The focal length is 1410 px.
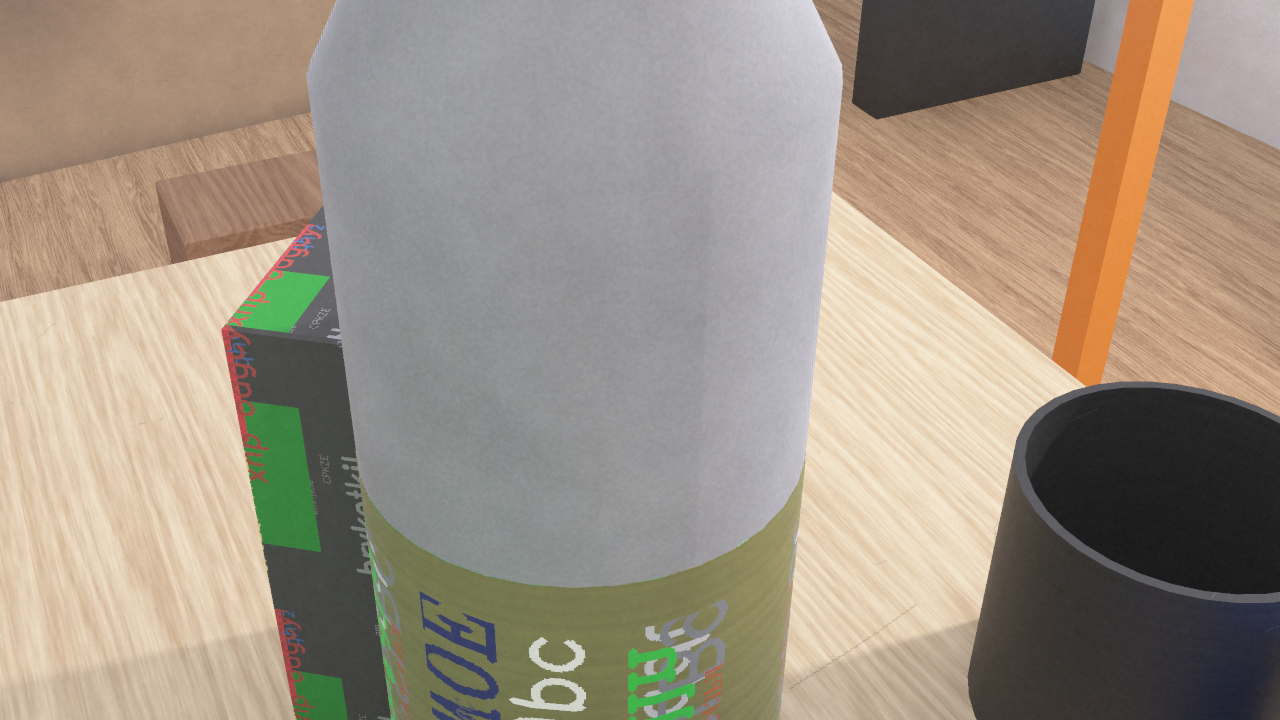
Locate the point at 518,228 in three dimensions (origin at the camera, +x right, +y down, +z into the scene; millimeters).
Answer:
(-17, -19, 202)

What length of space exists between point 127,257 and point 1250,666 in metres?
2.288

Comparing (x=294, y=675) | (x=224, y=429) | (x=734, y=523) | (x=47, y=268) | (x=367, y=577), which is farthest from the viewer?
(x=47, y=268)

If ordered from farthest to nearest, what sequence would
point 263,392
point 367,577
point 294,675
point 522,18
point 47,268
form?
1. point 47,268
2. point 294,675
3. point 367,577
4. point 263,392
5. point 522,18

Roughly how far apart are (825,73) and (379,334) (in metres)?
0.082

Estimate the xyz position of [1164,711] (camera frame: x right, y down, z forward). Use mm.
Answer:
(135, 90, 361)

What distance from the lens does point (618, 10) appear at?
0.641ft

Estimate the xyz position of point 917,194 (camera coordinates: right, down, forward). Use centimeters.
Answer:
(51.3, -30.6, 260.0)

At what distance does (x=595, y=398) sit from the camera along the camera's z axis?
0.219 m

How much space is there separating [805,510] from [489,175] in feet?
1.040

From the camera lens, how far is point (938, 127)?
9.305ft

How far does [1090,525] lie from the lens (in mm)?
440

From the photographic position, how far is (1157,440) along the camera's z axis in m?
0.420

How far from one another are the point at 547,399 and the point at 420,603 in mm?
61

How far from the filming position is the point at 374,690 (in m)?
0.347

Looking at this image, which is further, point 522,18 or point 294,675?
point 294,675

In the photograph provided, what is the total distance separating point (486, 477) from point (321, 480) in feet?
0.301

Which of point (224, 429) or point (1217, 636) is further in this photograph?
point (224, 429)

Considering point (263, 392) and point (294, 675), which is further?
point (294, 675)

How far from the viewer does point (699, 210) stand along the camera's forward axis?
20.5cm

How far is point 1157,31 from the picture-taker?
1.619 meters

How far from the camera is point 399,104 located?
203mm

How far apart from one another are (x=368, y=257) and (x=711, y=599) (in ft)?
0.288
